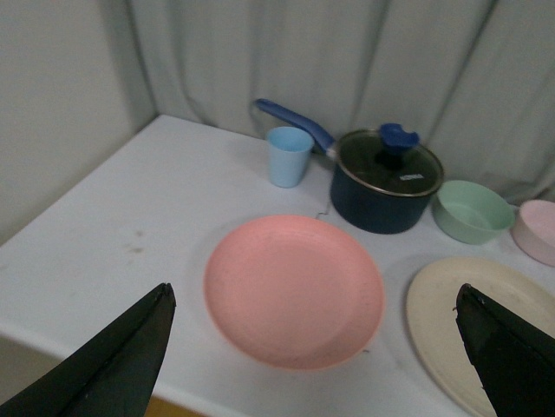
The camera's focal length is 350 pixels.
Need the camera-distance difference: the spot at x=230, y=133 minus the spot at x=486, y=200. Use cm. Answer in JSON.
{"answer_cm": 14.1}

Less than 70 centimetres between the lens and the pink plate at x=292, y=289? Answer in JSON.
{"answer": true}

How far away from the viewer does the spot at x=75, y=320 sit (cm)? Answer in JSON.
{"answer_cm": 39.7}

Can you tell how far the spot at x=185, y=239 is from the camera (cm)? Answer in JSON.
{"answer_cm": 50.3}

Estimate depth: the spot at x=400, y=271. Use cm. Answer in JSON.
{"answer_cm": 49.2}

The spot at x=486, y=200 and the pink plate at x=292, y=289: distance (cm)? Answer in JSON.
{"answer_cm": 37.3}

the depth at the spot at x=330, y=346 (cm)? Answer in JSON.
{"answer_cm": 39.6}

distance from camera to the spot at x=112, y=157 (cm)? Answer in JSON.
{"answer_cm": 62.3}

